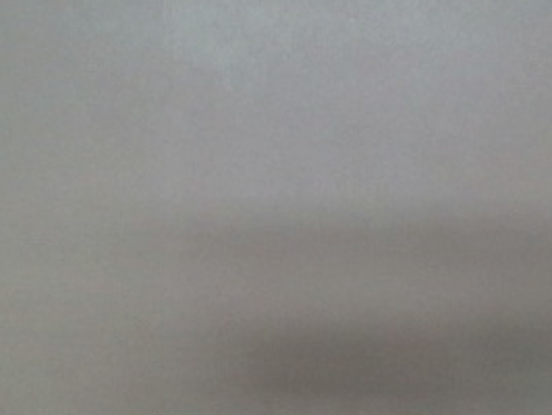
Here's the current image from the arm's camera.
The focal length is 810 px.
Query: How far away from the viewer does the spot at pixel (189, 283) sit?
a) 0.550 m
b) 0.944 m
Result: a)
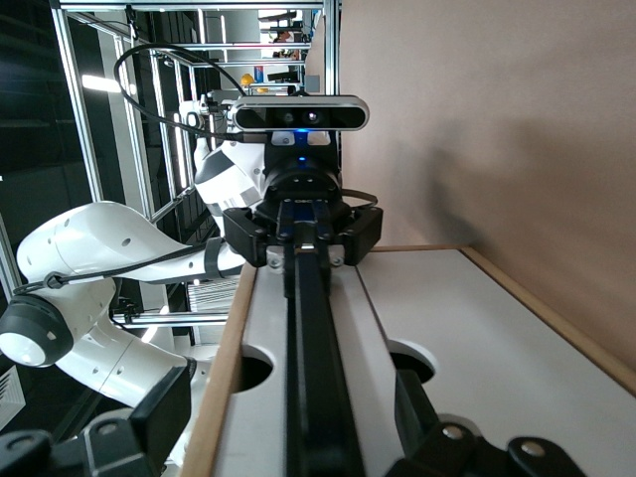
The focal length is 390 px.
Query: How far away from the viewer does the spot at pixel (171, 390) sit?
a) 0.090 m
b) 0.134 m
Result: b)
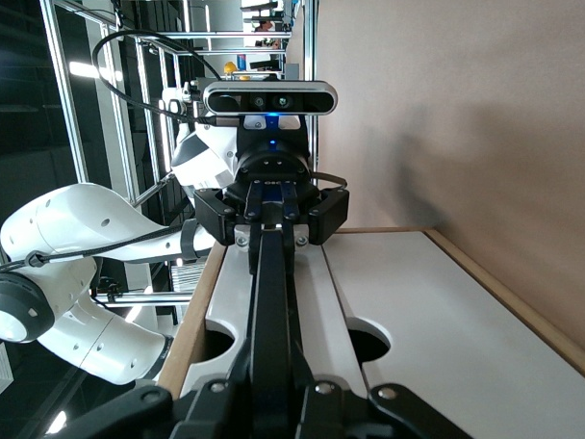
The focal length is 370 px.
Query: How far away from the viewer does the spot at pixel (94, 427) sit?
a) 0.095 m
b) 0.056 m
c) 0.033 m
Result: a)
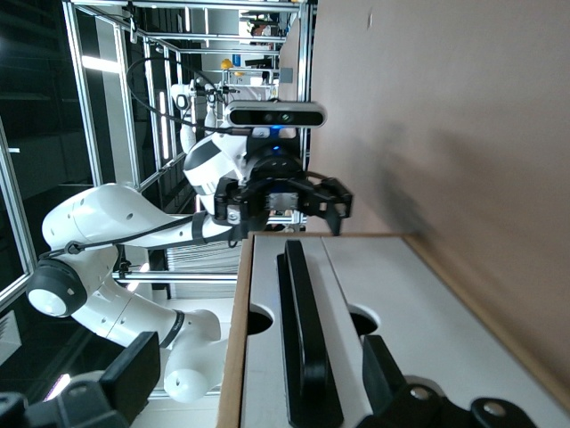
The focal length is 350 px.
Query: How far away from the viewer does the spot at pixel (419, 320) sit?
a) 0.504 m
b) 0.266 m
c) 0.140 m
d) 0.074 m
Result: b)
